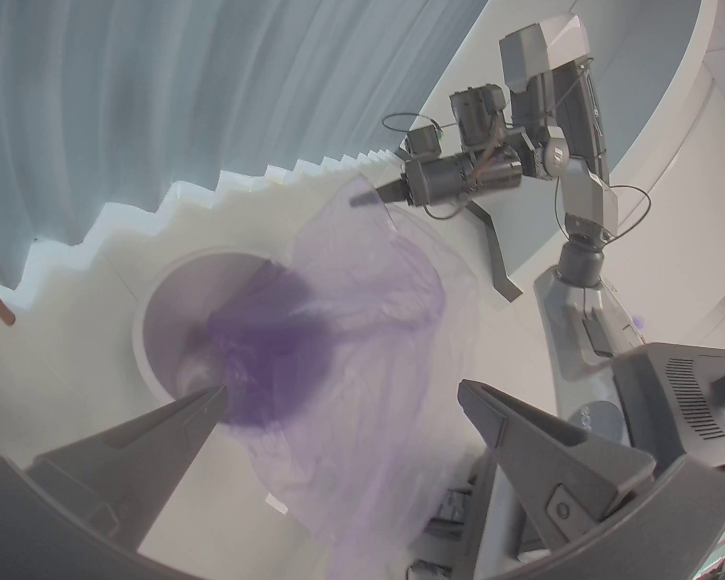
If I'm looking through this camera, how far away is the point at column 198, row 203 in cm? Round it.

About 62 cm.

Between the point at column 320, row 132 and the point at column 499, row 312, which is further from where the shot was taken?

I'd go with the point at column 499, row 312.

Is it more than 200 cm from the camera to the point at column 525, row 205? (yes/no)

No

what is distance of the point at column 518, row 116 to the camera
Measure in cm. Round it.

23 cm, roughly.

